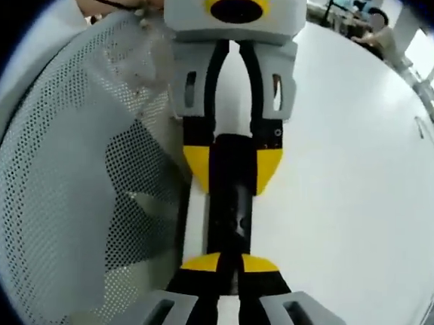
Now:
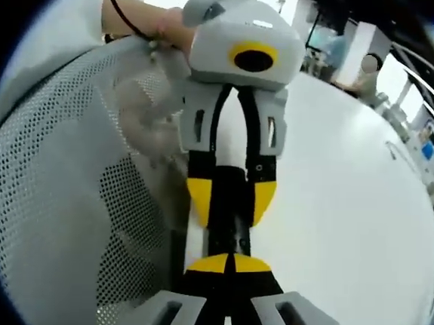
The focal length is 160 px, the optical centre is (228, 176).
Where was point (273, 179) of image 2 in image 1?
[278, 147]
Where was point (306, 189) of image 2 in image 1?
[320, 158]
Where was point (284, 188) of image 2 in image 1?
[294, 156]
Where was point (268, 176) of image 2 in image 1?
[271, 144]
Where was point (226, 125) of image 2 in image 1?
[235, 84]
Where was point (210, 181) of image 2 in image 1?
[207, 148]
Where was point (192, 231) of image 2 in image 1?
[194, 197]
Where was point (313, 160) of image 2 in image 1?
[331, 126]
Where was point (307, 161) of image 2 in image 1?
[324, 127]
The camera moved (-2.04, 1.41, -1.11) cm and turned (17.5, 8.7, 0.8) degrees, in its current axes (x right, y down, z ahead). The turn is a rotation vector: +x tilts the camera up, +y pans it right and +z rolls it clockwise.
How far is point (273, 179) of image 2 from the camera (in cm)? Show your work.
Match in image 1: (278, 147)
Lens distortion: small
Without the rotation = (278, 147) rotated by (-17.5, -8.7, -0.8) degrees = (252, 196)
Parallax in x = 252 - 273 = -21 px
Pixels from centre = 252 - 228 = 24 px
Depth = (focal length * move right - pixels from centre * move ahead) / parallax = (160 * (-2.04) - 24 * (-1.11)) / (-21) = (-326.4 - (-26.64)) / (-21) = -299.76 / (-21) = 14.3 cm
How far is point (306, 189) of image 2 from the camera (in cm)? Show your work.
Match in image 1: (320, 158)
Lens distortion: too large to triangulate
Depth by eye ≈ 19.3 cm
